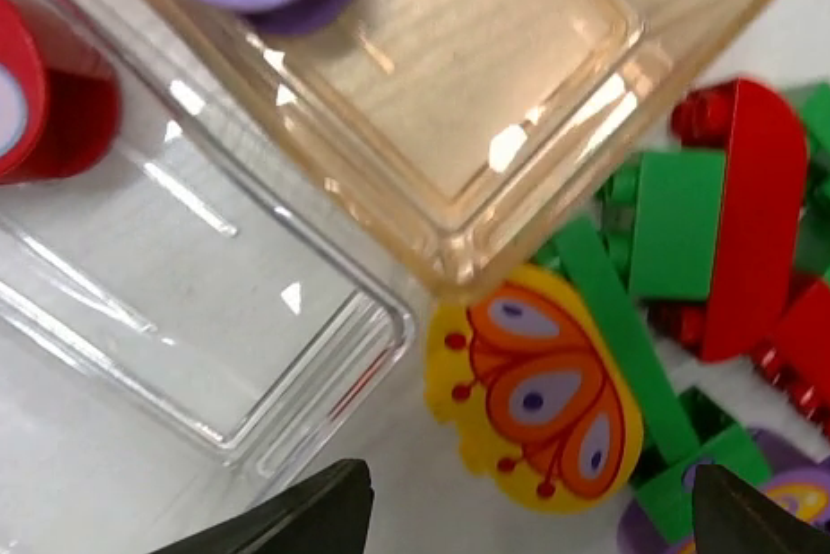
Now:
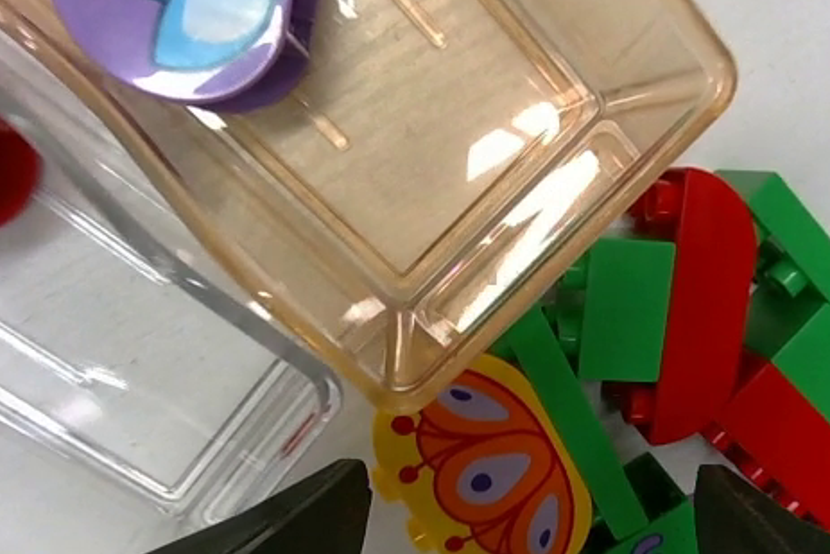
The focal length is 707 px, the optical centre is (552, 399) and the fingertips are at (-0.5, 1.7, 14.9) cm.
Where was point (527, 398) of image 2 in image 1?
[578, 315]
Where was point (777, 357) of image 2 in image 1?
[828, 274]
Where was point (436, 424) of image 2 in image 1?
[488, 340]
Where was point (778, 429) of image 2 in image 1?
out of view
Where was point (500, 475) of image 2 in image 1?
[551, 394]
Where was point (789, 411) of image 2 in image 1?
out of view
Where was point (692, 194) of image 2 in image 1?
[742, 106]
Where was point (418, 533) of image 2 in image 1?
[470, 455]
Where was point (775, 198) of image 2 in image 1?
[826, 106]
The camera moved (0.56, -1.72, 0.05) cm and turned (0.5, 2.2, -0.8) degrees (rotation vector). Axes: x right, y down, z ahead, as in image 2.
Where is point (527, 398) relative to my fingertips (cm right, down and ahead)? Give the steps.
Same point in image 1: (578, 315)
Lens distortion: small
Without the rotation = (578, 315) rotated by (-0.5, -2.2, 0.8) degrees = (552, 321)
Shift in y = 321 - 398 = -77 px
Pixels from centre = 321 - 399 = -78 px
Depth = (focal length · move down - pixels from centre · move ahead) / shift = (707 · (-1.72) - (-78) · 0.05) / (-77) = (-1216.04 - (-3.9)) / (-77) = -1212.14 / (-77) = 15.7 cm
Right of the camera = (x - centre x) · depth / focal length = (527 - 552) · 15.7 / 707 = -0.6 cm
Down from the camera = (y - centre y) · depth / focal length = (398 - 399) · 15.7 / 707 = 0.0 cm
From the fingertips = (right, down, depth) - fingertips = (-0.6, 0.0, 15.7) - (-0.5, 1.7, 14.9) = (-0.1, -1.7, 0.8) cm
If I closed now, would that point be between the fingertips? no
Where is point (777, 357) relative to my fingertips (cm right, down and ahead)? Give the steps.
Same point in image 1: (828, 274)
Lens distortion: small
Without the rotation = (828, 274) rotated by (-0.5, -2.2, 0.8) degrees = (798, 286)
Shift in y = 286 - 357 = -71 px
Pixels from centre = 286 - 399 = -113 px
Depth = (focal length · move down - pixels from centre · move ahead) / shift = (707 · (-1.72) - (-113) · 0.05) / (-71) = (-1216.04 - (-5.65)) / (-71) = -1210.39 / (-71) = 17.0 cm
Right of the camera = (x - centre x) · depth / focal length = (777 - 552) · 17.0 / 707 = 5.4 cm
Down from the camera = (y - centre y) · depth / focal length = (357 - 399) · 17.0 / 707 = -1.0 cm
From the fingertips = (right, down, depth) - fingertips = (5.4, -1.0, 17.0) - (-0.5, 1.7, 14.9) = (5.9, -2.7, 2.1) cm
If I closed now, would that point be between the fingertips? no
